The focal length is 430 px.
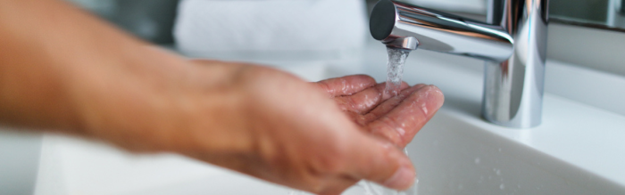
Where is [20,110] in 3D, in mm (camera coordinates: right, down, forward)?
(-165, 8, 245)

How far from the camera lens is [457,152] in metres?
0.48

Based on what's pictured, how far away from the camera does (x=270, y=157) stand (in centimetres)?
28

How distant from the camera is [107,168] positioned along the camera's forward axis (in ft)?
1.78

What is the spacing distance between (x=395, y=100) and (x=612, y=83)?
0.25 m

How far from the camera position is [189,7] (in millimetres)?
792

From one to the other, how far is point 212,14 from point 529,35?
531 millimetres

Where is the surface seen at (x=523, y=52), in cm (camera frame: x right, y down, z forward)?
(21, -4, 43)

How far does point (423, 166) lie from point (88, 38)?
404mm

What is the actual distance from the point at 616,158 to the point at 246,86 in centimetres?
33

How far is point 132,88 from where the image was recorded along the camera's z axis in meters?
0.25

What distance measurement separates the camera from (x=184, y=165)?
1.91 feet

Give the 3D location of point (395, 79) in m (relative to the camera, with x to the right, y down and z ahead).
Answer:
(0.08, -0.02, 0.42)

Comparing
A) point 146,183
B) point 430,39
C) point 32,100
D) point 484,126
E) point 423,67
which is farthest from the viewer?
point 423,67

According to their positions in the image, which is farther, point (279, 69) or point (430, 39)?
point (430, 39)

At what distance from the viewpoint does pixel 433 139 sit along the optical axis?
1.70ft

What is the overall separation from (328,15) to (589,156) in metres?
0.48

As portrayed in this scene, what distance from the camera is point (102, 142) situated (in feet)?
0.86

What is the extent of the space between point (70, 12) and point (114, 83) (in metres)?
0.05

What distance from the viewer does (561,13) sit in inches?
21.4

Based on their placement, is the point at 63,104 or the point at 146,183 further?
the point at 146,183

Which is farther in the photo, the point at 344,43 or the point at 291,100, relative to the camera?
the point at 344,43

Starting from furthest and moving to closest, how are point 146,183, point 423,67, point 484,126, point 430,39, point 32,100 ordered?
point 423,67, point 146,183, point 484,126, point 430,39, point 32,100
